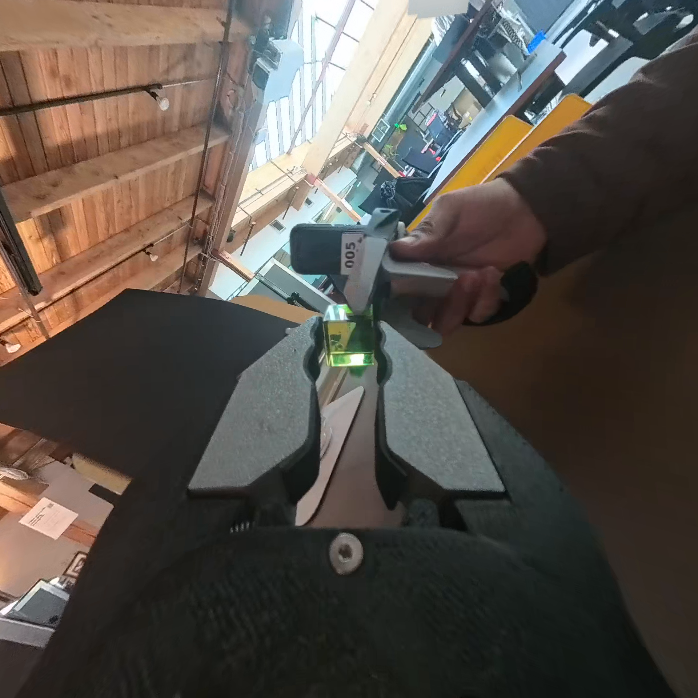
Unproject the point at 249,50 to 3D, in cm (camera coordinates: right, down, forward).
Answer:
(-121.3, -363.0, 355.9)

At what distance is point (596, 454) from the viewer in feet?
0.513

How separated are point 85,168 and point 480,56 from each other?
3.829 metres

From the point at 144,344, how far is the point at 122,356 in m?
0.032

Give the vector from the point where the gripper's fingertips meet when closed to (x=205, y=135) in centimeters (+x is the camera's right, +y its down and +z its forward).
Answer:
(-197.0, -292.5, 387.1)

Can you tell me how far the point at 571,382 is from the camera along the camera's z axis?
0.638ft

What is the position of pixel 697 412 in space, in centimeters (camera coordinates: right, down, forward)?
(16.0, 2.9, 13.4)

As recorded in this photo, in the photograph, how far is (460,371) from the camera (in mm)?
303

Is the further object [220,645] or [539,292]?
[539,292]

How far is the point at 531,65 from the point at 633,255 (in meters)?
2.104

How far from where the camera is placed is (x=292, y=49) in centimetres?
313.9

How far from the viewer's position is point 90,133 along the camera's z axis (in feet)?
9.285

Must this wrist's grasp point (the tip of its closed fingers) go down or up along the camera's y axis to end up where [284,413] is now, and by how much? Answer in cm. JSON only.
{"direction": "down", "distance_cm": 3.2}

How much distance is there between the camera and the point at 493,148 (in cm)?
43.2

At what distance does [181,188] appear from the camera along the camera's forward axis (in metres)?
4.574

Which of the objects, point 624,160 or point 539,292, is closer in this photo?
point 624,160

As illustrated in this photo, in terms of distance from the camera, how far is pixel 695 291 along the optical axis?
0.547ft

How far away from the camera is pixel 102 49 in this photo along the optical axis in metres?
2.451

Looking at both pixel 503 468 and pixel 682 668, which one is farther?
pixel 682 668

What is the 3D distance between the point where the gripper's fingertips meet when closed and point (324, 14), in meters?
6.889

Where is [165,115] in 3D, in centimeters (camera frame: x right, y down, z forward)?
(-216.1, -275.4, 345.8)

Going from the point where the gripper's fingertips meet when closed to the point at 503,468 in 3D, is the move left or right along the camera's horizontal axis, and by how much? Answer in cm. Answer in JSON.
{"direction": "right", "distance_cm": 3.6}

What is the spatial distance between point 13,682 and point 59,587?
1317 millimetres

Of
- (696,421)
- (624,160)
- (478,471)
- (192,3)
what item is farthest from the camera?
(192,3)

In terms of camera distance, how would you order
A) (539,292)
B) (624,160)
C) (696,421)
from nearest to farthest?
1. (696,421)
2. (624,160)
3. (539,292)

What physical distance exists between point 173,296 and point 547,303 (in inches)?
22.49

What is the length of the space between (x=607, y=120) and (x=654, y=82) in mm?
28
